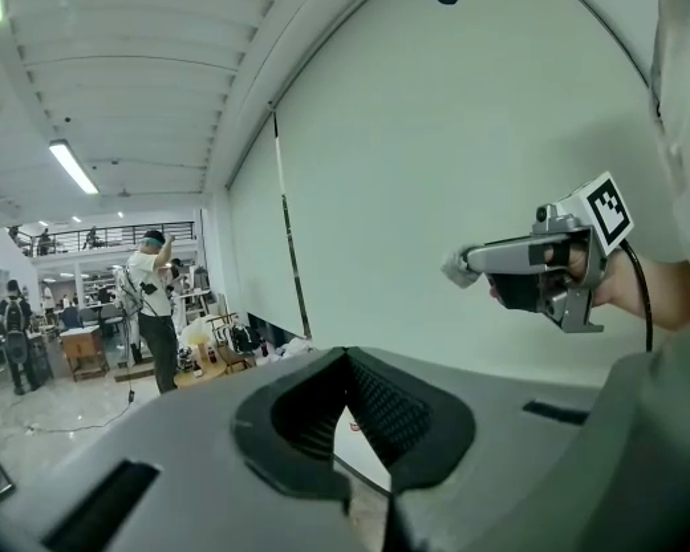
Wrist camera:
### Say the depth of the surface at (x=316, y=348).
1.36m.

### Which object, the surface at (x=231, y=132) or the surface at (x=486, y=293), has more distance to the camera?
The surface at (x=231, y=132).

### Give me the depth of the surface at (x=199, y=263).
6.16m.

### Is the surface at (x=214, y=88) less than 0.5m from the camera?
No.

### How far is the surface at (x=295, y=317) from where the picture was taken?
1.50m.

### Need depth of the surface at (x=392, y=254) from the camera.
0.79m.

